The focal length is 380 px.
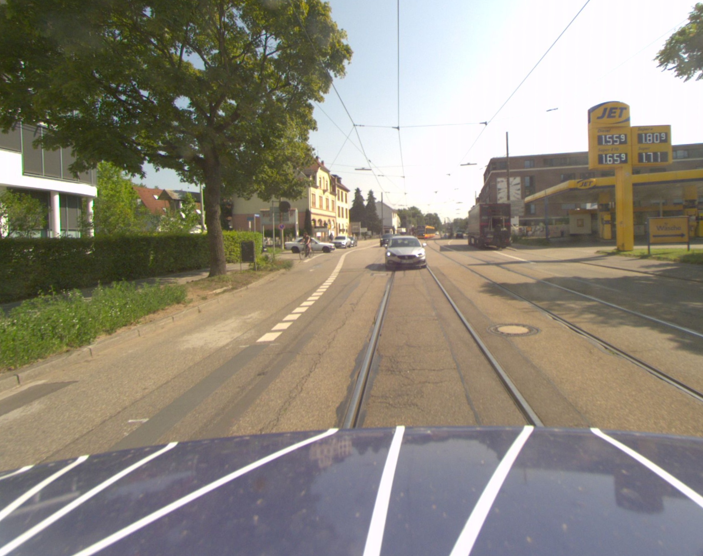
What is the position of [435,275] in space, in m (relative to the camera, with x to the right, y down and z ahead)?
(3.24, -0.10, 14.08)

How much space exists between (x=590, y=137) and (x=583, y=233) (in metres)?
33.4

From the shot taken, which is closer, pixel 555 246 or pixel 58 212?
pixel 58 212

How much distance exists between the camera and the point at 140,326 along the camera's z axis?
25.9ft

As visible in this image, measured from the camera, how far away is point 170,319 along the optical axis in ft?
28.2

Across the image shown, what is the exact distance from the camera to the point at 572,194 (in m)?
35.0

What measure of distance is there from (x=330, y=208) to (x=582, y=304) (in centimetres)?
6330

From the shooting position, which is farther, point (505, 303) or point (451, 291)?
point (451, 291)

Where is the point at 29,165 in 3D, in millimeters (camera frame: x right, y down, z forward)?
(-14757, -5379, 19435)

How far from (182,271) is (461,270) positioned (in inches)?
479

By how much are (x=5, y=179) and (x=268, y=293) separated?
1479cm

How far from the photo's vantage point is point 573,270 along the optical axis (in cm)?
1366

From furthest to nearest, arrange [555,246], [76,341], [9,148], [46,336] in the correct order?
[555,246], [9,148], [76,341], [46,336]

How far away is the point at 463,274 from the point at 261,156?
878 cm

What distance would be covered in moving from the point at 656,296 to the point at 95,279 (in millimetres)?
15945

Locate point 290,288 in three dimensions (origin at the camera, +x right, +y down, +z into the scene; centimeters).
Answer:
(-183, 30, 1273)

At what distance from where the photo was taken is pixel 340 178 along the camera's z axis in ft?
257

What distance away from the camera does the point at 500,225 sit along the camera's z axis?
2858 centimetres

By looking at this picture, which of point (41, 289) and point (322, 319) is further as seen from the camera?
point (41, 289)

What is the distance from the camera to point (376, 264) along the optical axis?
66.6ft

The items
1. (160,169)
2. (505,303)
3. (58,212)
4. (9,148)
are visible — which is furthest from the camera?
(58,212)

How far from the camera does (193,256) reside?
18.0 m

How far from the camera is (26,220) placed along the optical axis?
16914 millimetres
